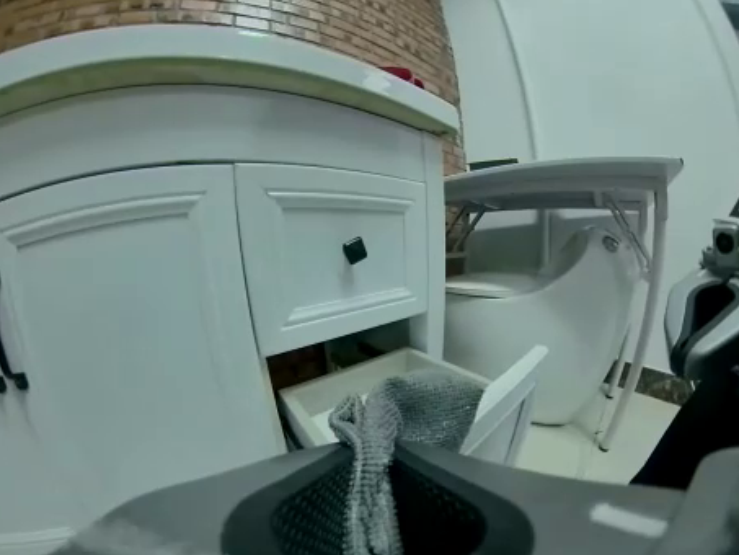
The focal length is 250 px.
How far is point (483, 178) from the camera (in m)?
0.57
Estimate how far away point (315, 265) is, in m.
0.30
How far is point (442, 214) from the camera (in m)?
0.41
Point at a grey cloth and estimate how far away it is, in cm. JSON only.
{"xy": [424, 407], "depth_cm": 11.9}
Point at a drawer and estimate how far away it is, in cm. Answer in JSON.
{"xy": [297, 213], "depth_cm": 27.7}
